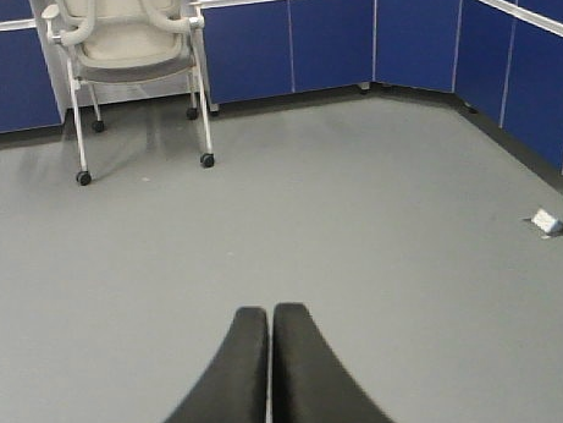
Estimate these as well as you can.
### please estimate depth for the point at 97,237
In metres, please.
About 1.920 metres from the camera.

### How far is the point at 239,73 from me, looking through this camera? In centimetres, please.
That's 261.9 centimetres.

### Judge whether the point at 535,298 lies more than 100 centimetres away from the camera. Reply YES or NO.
YES

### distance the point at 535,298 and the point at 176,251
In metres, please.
Roughly 1.002 metres.

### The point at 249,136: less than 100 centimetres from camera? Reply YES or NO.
NO

